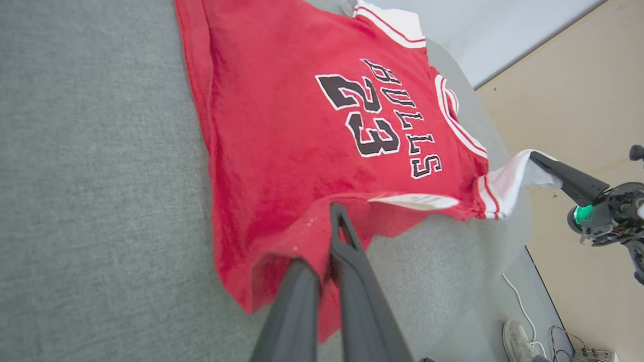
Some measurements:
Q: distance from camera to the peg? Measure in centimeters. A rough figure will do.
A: peg not visible
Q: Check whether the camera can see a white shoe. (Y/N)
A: Y
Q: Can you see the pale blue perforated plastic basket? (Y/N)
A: N
